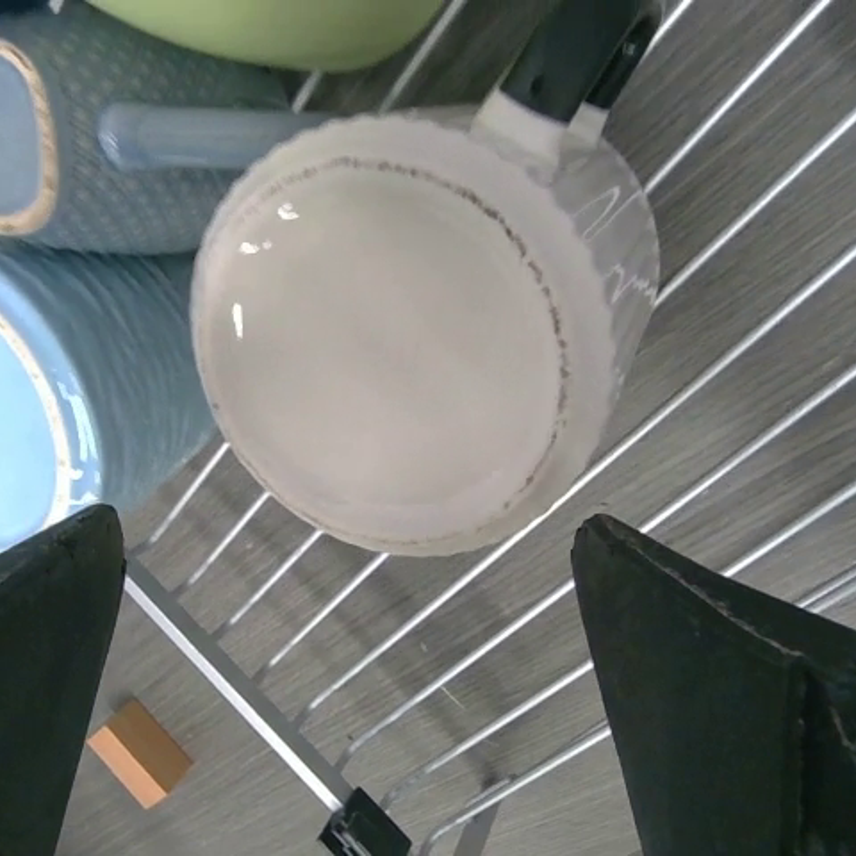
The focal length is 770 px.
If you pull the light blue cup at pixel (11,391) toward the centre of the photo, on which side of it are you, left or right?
right
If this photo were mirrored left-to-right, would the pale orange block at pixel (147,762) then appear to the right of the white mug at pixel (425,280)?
yes
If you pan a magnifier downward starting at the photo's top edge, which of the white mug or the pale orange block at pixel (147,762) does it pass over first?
the white mug
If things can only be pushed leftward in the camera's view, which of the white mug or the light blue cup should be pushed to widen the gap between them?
the light blue cup
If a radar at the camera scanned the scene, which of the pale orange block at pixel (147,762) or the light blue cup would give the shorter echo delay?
the light blue cup
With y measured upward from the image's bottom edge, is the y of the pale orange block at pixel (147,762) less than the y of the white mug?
yes
